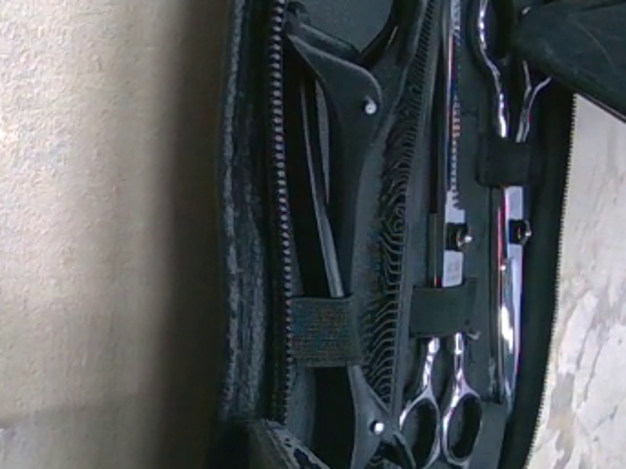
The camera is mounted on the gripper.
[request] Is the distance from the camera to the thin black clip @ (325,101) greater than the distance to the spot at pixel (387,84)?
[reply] no
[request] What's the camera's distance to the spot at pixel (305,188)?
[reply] 18.3 cm
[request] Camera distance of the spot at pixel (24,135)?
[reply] 14.4 cm
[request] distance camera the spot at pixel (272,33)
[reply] 17.5 cm
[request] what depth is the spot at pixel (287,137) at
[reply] 18.1 cm
